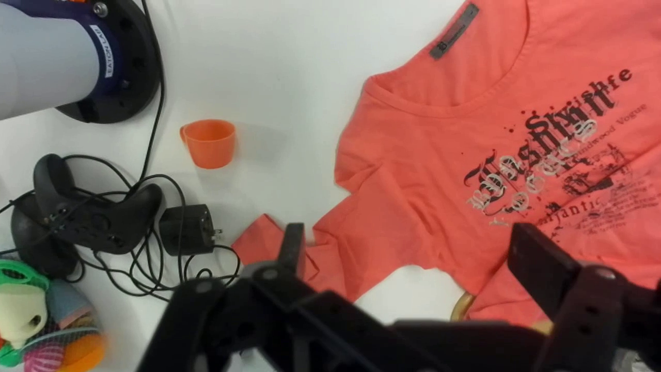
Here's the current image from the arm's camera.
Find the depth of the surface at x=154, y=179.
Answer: 49.1 centimetres
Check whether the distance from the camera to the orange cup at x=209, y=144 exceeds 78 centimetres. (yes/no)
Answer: no
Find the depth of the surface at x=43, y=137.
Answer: 47.7 centimetres
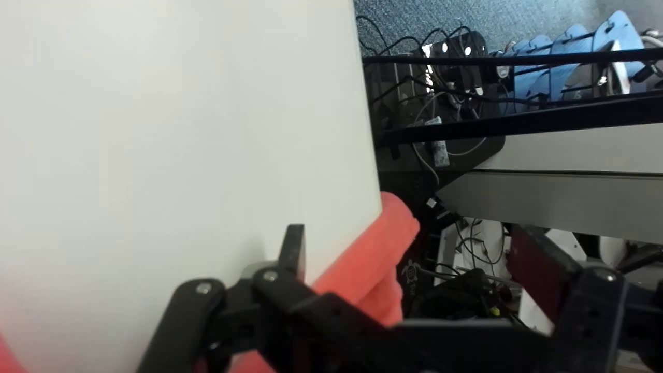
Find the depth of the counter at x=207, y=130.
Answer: 17.5 centimetres
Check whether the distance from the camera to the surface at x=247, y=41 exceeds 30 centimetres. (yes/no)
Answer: no
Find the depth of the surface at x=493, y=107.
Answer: 78.2 centimetres
